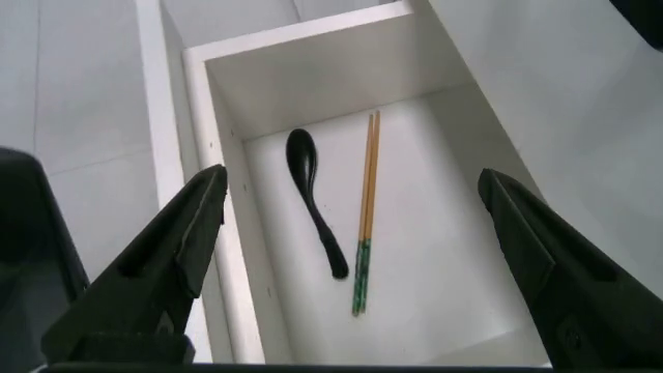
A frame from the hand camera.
> What's the camera's distance to the spot at column 250, row 198? Give it in millimetres. Reply in plain English.
Relative to the camera, the spot at column 250, row 198 sits at a depth of 337 mm.
> From the camera's point of view, how much farther is the spot at column 210, row 296 than the spot at column 600, row 135? Give it in millimetres. Reply in plain English.
The range offset of the spot at column 210, row 296 beyond the spot at column 600, row 135 is 31 mm.
> For the spot at column 359, row 208 and the spot at column 264, row 306, which is farther from the camera? Reply in plain English.
Checking the spot at column 359, row 208 against the spot at column 264, row 306, the farther from the camera turns out to be the spot at column 359, row 208.
> Guess how far the spot at column 519, row 142 is from the lens. Give it in millimetres. Reply in plain English.
Seen from the camera, the spot at column 519, row 142 lies at a depth of 227 mm.
> Checking: how far is the spot at column 519, row 142 from the spot at column 600, row 135? Give it in millimetres. Reply in plain English.
The real-world distance between the spot at column 519, row 142 and the spot at column 600, row 135 is approximately 59 mm.
> So how far away from us is the spot at column 334, row 319 in this picture? Give it in millimetres. Reply in plain English.
In this image, the depth of the spot at column 334, row 319 is roughly 356 mm.
